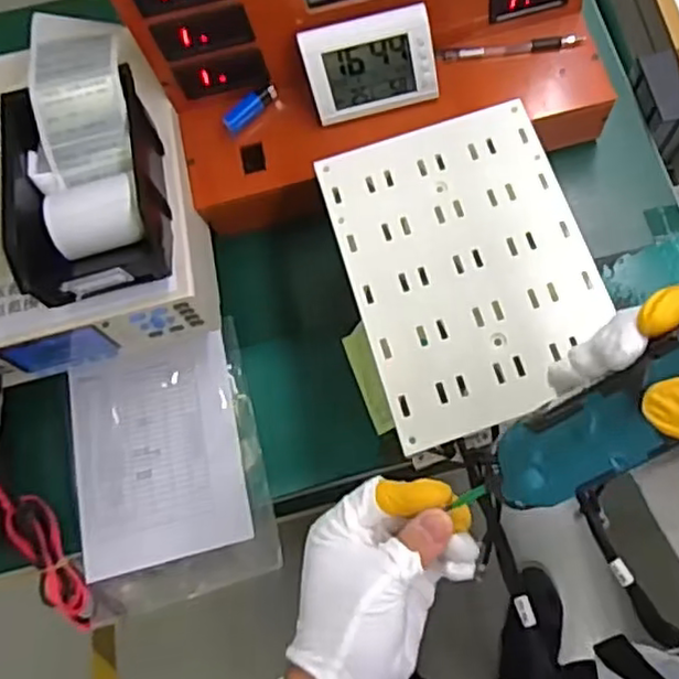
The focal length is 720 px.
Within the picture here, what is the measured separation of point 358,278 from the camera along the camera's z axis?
1.741ft

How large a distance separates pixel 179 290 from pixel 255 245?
0.14m

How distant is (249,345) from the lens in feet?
2.33

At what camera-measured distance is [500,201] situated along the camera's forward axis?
52.8 centimetres

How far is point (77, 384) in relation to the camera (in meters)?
0.71

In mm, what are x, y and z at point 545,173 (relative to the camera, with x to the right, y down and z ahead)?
(159, -129, 528)

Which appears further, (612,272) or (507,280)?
(612,272)

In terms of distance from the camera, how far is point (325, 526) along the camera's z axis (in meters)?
0.43

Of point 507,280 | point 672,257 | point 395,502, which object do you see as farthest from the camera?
point 672,257

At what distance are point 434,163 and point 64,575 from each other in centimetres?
46.2

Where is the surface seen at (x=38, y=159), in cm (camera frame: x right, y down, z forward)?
(-23.9, -14.8, 59.1)

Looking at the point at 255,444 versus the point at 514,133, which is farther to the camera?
the point at 255,444

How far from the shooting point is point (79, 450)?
70.0 centimetres

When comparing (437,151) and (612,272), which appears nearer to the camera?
(437,151)

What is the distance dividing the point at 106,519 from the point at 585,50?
60.8 cm

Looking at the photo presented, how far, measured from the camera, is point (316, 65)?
58.8 cm

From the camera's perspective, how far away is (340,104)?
0.62 metres

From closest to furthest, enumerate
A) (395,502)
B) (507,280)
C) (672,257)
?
(395,502)
(507,280)
(672,257)

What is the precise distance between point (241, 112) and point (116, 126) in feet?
0.37

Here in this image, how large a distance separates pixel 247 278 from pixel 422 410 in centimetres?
27.5

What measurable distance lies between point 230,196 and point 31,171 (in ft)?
0.54

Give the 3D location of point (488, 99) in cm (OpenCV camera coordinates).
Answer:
(14.1, -22.7, 64.2)

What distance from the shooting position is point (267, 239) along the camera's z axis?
709 millimetres
